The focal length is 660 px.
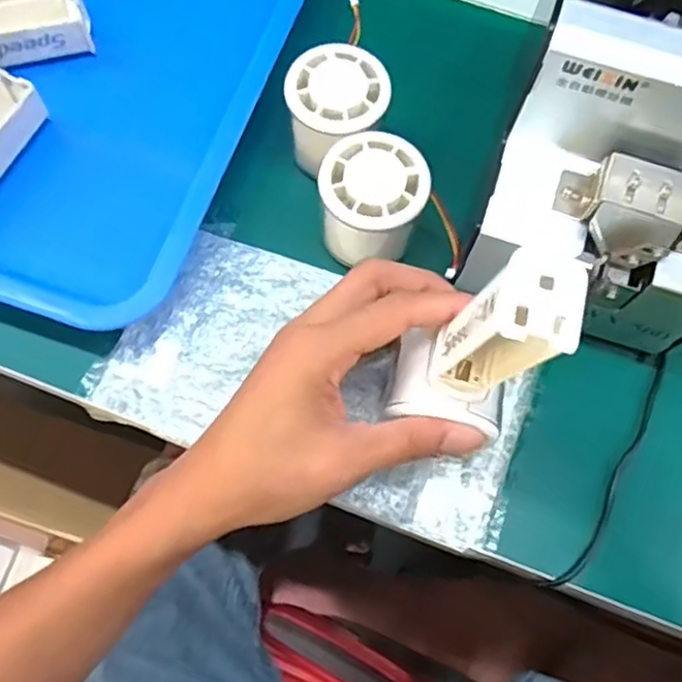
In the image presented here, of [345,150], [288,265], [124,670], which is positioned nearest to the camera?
[345,150]

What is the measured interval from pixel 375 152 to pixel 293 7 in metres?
0.134

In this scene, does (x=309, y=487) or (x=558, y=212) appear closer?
(x=309, y=487)

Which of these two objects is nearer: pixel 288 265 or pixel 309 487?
pixel 309 487

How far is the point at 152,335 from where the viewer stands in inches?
14.42

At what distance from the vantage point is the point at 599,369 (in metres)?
0.371

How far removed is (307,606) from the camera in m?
0.839

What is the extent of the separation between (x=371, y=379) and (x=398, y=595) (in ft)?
1.814

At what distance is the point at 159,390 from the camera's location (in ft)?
1.165

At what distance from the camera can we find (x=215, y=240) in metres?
0.387

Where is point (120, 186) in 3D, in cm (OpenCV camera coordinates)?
(-15.3, -10.7, 45.4)

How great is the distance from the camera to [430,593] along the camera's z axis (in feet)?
2.660

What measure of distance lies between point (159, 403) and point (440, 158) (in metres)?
0.219

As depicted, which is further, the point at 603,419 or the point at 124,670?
the point at 124,670

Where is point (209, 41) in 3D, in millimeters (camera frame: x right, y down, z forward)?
(-98, -223, 489)

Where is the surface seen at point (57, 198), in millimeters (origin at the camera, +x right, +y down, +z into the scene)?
(-187, -94, 432)

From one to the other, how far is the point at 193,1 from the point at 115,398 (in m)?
0.310

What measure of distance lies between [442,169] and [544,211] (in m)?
0.096

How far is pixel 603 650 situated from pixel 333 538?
1.680 feet

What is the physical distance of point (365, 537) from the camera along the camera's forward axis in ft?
3.424

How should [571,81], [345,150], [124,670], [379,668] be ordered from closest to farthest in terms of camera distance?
[571,81] → [345,150] → [124,670] → [379,668]

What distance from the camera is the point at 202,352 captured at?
14.27 inches

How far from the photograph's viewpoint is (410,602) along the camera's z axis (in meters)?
0.811
